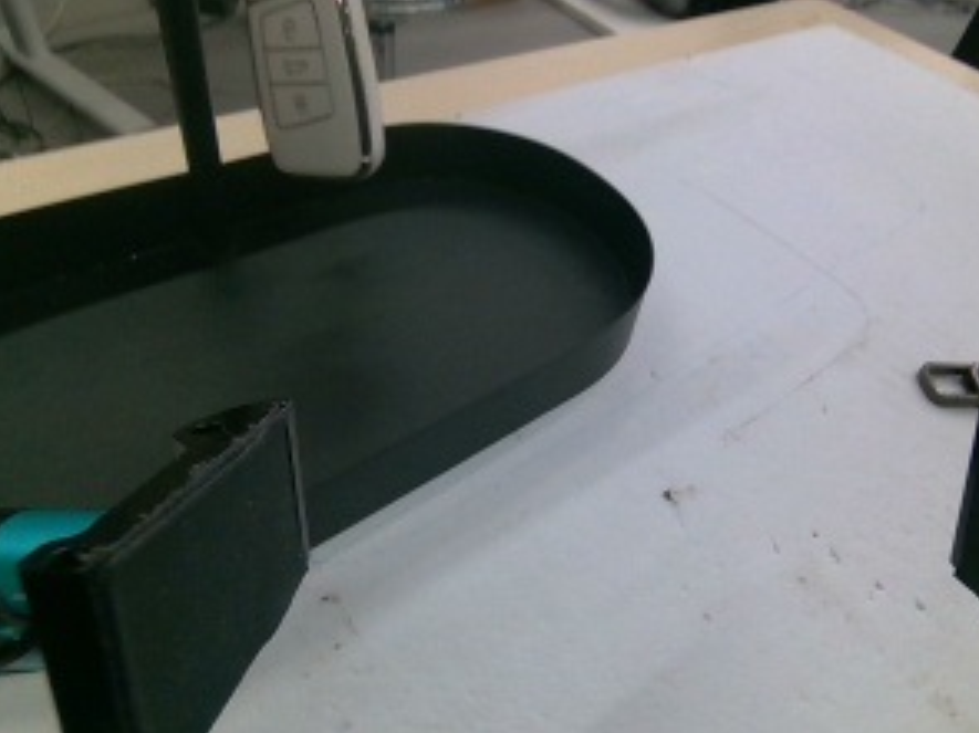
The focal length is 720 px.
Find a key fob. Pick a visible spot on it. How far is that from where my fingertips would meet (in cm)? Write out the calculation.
Where the fingertips would meet: pixel (619, 442), depth ≈ 11.4 cm
Key fob: pixel (316, 67), depth ≈ 23.1 cm
Ahead = object depth - fingertip depth = 23.1 - 11.4 = 11.7 cm
Right of the fingertips ≈ -8.7 cm
Down from the fingertips ≈ -11.3 cm
Straight-line distance = sqrt(ahead^2 + right^2 + down^2) = sqrt(11.7^2 + (-8.7)^2 + (-11.3)^2) = 18.4 cm
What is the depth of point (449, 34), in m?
2.008
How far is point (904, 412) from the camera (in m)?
0.296
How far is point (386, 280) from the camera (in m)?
0.298
